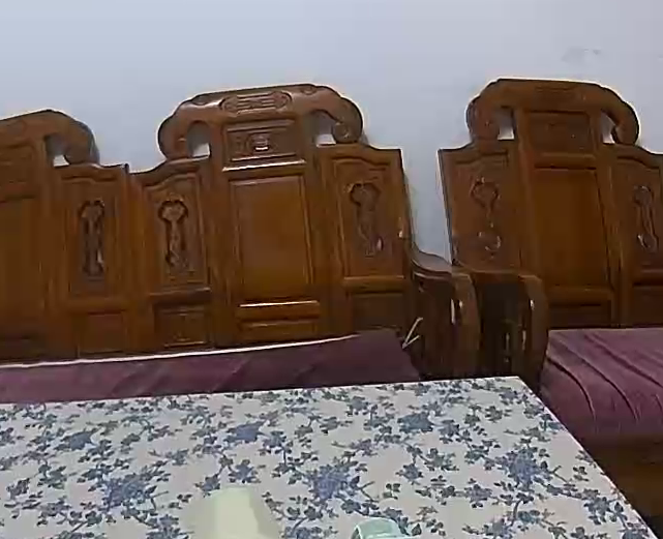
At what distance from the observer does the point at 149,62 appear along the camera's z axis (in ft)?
5.234

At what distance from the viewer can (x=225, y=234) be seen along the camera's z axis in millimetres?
1601

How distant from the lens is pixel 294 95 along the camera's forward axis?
63.43 inches

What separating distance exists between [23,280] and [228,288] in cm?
55.9

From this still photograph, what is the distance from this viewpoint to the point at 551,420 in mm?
819

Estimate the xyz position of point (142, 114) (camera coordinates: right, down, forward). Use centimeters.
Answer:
(-47.9, -42.4, 161.4)

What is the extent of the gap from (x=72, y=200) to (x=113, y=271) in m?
0.227

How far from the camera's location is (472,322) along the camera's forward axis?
3.380 ft

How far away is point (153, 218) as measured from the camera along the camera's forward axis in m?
1.596

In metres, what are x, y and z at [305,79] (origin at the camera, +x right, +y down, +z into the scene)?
(-0.046, -0.498, 1.628)

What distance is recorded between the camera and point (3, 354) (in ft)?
5.074

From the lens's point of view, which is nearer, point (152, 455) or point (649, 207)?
point (152, 455)

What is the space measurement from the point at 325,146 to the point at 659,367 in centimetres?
95.7

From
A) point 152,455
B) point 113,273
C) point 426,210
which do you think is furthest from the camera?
point 426,210

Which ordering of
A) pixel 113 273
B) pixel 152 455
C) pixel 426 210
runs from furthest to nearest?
pixel 426 210
pixel 113 273
pixel 152 455

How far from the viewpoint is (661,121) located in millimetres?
1674

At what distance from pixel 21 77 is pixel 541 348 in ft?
4.805

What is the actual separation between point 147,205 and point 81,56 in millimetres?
465

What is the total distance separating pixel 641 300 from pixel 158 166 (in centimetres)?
133.8

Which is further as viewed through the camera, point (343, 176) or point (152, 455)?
point (343, 176)

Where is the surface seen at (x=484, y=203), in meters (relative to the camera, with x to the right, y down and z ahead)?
(0.407, -0.180, 1.643)

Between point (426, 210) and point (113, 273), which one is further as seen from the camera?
point (426, 210)

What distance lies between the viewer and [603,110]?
5.395ft
